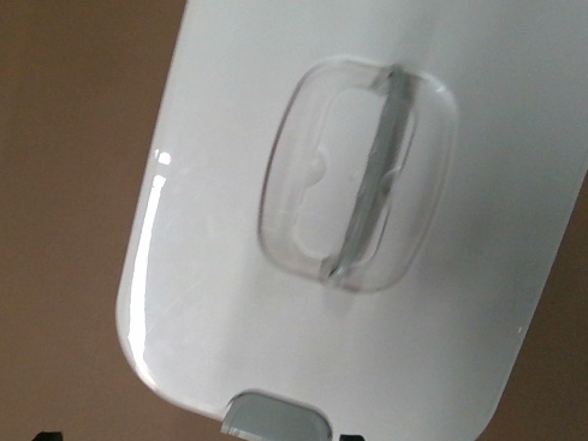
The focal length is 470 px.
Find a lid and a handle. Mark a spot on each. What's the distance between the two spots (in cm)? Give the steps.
Lid: at (203, 275), depth ≈ 28.3 cm
Handle: at (374, 180), depth ≈ 26.1 cm
Difference in the image plane ≈ 11.1 cm
Depth difference = 28.3 − 26.1 = 2.2 cm
Straight-line distance = √(difference in the image plane² + depth difference²) = √(11.1² + 2.2²) = 11.3 cm
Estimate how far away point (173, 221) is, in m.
0.281
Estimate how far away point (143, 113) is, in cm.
42.6
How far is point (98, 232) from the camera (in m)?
0.444
